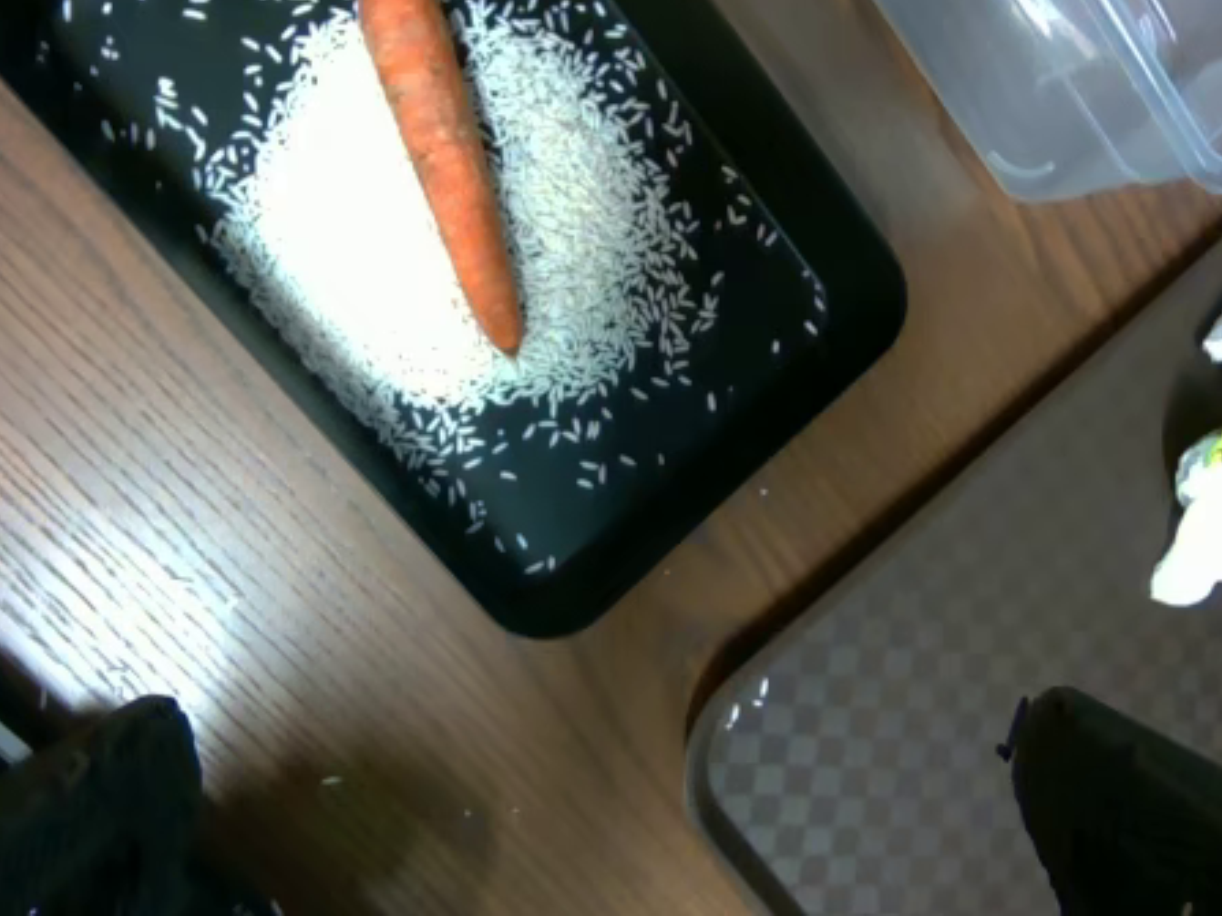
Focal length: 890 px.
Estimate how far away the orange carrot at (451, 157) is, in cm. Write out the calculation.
Physical size ≈ 2.2 cm
Opposite edges: (417, 171), (481, 146)
Size in pixels = √((481 - 417)² + (171 - 146)²) = 69 px
Distance = focal length × physical size / size in pixels = 890 × 2.2 / 69 = 28.4 cm
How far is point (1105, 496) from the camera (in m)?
0.383
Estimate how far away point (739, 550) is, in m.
0.346
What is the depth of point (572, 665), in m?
0.333
